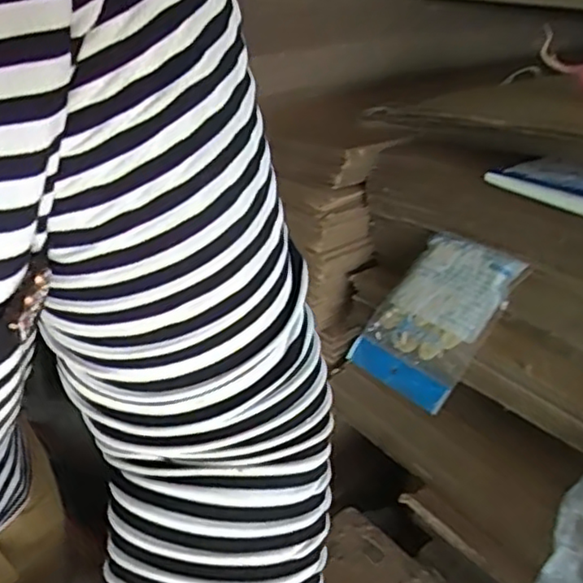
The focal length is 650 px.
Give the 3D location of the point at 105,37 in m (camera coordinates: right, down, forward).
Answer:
(-0.054, -0.074, 0.191)

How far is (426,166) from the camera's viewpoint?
82.6 cm

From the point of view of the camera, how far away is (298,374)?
290 millimetres

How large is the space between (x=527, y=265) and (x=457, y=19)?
661mm

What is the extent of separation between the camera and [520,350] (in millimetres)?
658

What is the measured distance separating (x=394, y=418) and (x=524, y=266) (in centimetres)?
21.5

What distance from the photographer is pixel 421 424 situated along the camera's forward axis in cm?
70.7

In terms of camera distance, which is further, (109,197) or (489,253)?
(489,253)

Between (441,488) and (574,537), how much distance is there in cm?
14.3

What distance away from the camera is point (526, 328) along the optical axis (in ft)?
2.204

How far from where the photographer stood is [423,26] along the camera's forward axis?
115.5 centimetres

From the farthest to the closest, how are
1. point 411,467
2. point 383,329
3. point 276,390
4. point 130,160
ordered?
point 383,329, point 411,467, point 276,390, point 130,160

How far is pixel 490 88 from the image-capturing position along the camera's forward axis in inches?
41.10

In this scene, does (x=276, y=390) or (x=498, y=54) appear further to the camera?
(x=498, y=54)

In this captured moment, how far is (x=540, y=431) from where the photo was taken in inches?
23.98

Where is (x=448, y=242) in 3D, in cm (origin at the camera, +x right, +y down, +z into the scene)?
(18.3, -5.7, 75.8)

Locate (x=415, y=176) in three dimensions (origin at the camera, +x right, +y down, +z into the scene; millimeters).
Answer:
(158, -147, 828)

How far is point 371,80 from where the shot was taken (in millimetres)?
1169

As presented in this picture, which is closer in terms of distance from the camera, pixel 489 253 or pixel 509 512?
pixel 509 512

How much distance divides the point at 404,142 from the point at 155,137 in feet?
2.364

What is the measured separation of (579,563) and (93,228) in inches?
18.84

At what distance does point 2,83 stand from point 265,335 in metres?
0.145

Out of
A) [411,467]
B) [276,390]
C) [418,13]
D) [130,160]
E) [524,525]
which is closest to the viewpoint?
[130,160]
